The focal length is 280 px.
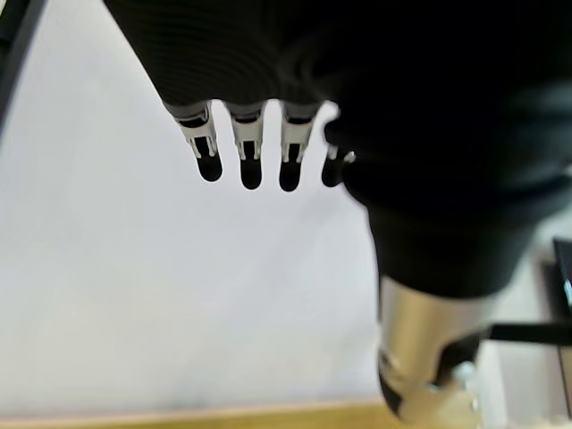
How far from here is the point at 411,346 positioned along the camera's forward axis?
0.301 feet

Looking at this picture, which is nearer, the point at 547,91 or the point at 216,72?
the point at 547,91

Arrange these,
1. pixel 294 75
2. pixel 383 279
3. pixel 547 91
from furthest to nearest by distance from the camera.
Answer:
1. pixel 383 279
2. pixel 294 75
3. pixel 547 91

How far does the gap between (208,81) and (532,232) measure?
0.259 ft

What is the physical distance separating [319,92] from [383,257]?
4.4 cm

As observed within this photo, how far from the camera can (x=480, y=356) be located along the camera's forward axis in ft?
1.193

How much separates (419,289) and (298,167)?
0.339ft

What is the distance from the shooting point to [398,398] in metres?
0.109

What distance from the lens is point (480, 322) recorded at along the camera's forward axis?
0.074 metres

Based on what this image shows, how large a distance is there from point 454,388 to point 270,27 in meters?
0.127

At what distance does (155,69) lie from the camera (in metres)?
0.070

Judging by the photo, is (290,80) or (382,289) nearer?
(290,80)

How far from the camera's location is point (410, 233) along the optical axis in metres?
0.062

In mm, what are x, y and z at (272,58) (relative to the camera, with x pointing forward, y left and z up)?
(57, 4, 36)

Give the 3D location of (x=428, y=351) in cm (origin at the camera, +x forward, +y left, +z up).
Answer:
(9.0, -4.4, -3.9)

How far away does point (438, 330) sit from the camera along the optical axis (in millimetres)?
80

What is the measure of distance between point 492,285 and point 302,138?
8.4cm

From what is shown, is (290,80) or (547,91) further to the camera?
(290,80)

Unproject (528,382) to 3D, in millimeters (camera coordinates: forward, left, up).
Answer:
(377, -323, -205)

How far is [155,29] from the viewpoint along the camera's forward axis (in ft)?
0.188

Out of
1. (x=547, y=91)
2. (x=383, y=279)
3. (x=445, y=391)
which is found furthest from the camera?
(x=445, y=391)

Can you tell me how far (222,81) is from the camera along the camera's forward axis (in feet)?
0.230
